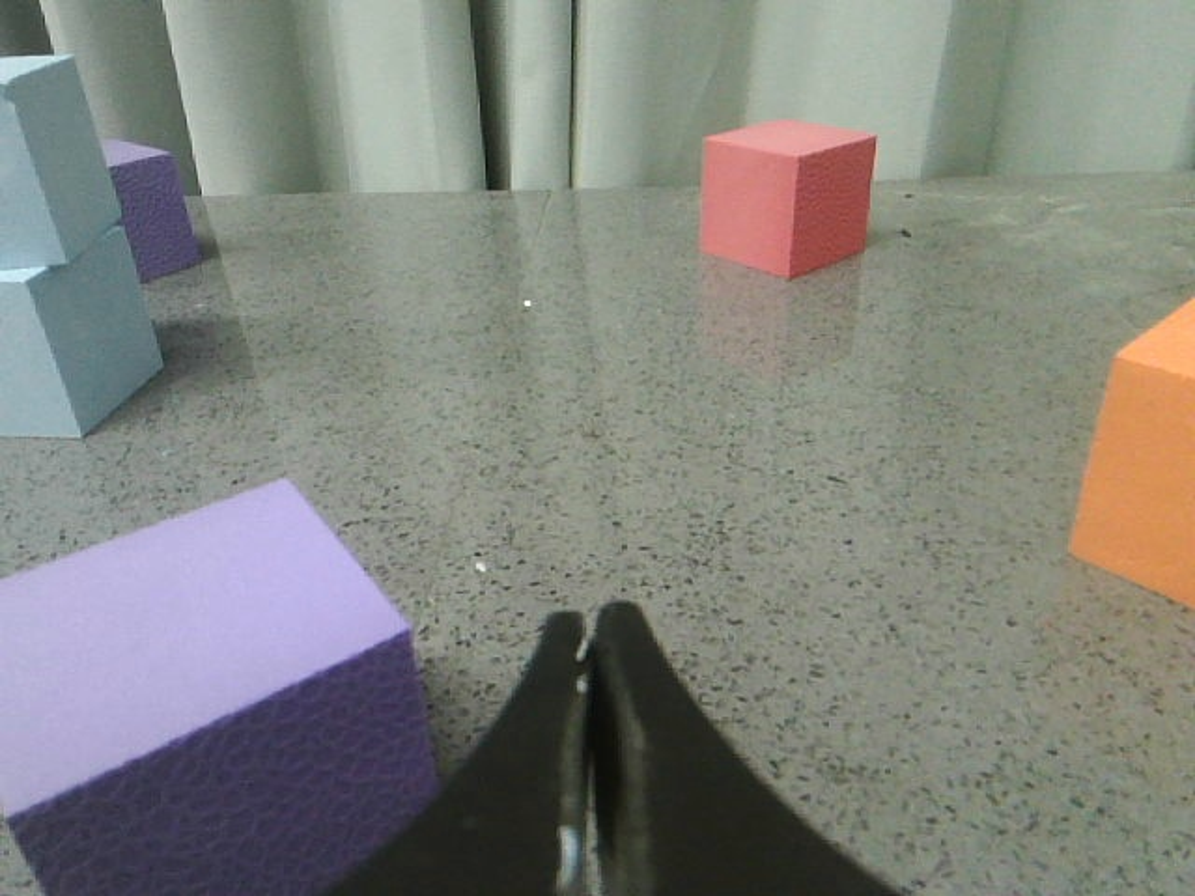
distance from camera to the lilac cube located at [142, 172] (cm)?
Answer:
47 cm
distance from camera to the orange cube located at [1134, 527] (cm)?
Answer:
24 cm
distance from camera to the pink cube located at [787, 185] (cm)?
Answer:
44 cm
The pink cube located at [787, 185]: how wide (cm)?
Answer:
8 cm
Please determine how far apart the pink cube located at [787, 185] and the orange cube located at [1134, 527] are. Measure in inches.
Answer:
10 in
